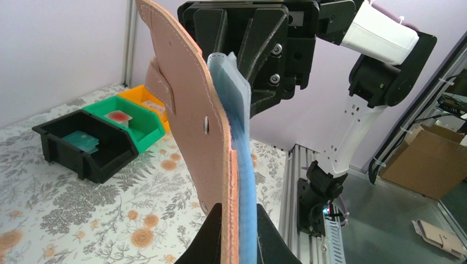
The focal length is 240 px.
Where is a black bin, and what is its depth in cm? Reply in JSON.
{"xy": [64, 155], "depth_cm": 50.7}
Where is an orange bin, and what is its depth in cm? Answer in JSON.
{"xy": [138, 95], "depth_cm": 77.5}
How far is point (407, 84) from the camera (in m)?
0.41
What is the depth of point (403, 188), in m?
0.90
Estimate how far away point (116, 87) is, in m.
0.89
